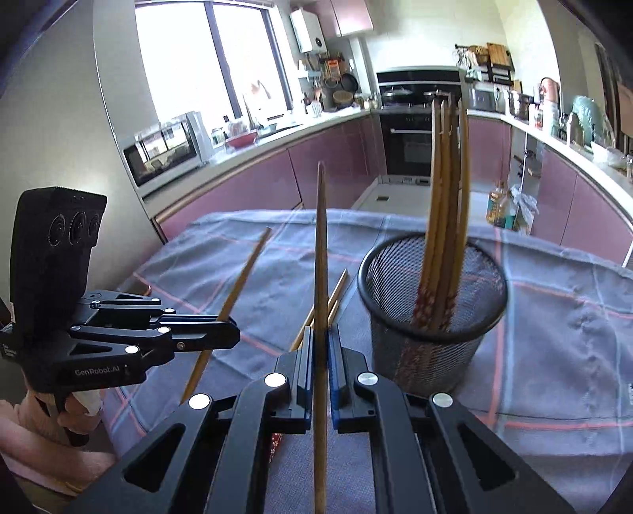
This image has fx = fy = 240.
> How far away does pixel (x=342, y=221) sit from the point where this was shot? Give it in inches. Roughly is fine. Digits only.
14
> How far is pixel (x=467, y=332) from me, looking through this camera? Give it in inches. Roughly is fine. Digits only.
4
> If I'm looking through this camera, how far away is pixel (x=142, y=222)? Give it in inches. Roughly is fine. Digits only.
19
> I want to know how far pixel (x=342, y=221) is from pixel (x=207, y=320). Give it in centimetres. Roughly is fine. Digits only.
26
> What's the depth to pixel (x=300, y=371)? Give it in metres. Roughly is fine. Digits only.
0.09
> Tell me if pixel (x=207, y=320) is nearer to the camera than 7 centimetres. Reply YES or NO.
NO
